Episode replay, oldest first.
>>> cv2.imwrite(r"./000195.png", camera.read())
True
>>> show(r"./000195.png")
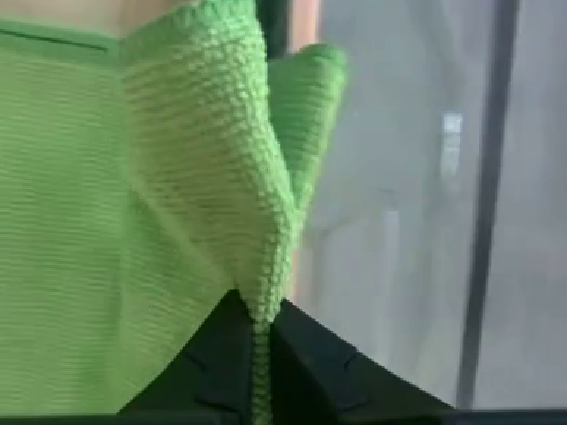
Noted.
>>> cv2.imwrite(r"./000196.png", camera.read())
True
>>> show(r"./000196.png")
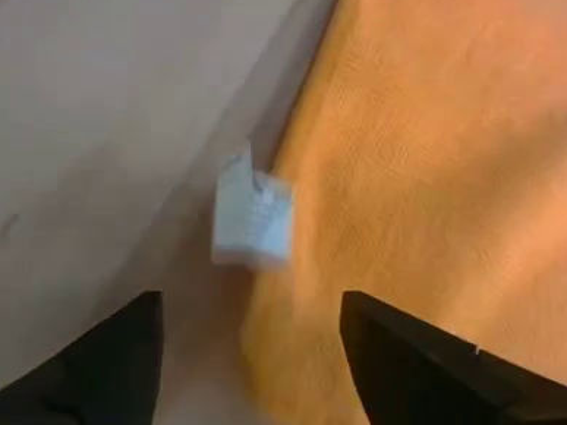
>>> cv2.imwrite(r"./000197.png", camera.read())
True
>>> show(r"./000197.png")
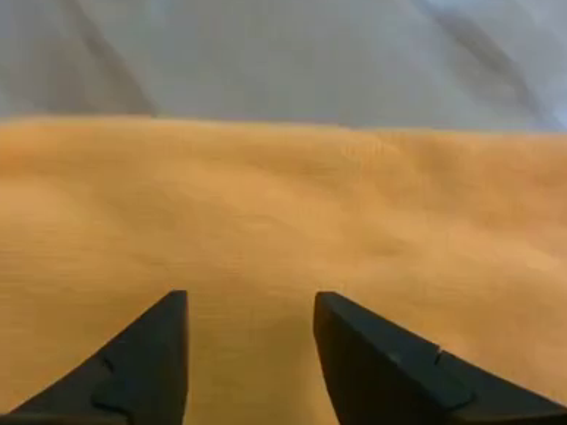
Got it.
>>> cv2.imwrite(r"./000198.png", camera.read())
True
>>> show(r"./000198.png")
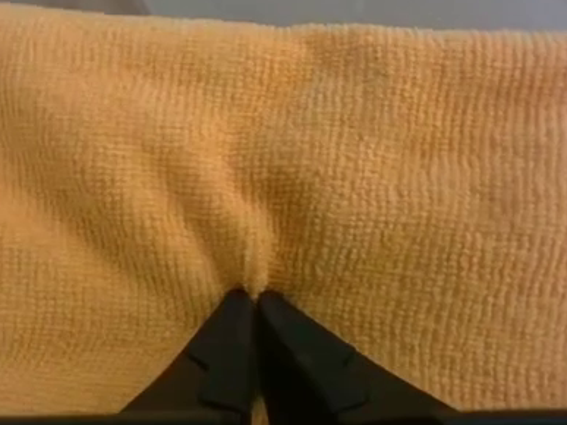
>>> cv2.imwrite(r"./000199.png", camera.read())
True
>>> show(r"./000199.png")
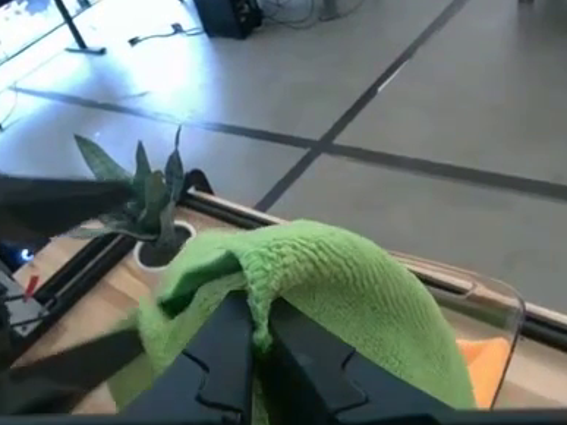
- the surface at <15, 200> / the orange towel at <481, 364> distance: 40 cm
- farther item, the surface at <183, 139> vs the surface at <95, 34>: The surface at <95, 34>
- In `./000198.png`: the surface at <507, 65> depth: 11 cm
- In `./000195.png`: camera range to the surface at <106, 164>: 16 cm
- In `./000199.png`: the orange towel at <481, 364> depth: 44 cm
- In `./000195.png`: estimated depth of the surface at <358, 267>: 23 cm
